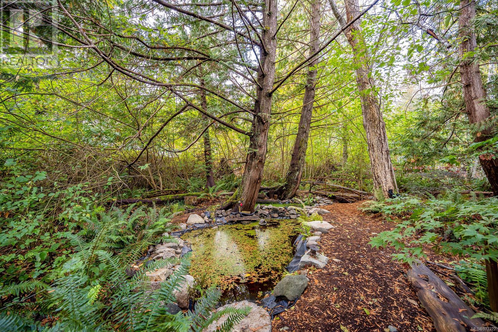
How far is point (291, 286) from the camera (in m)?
1.990
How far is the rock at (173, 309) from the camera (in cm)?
191.7
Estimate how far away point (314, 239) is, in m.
3.113
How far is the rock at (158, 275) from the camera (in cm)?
234.6
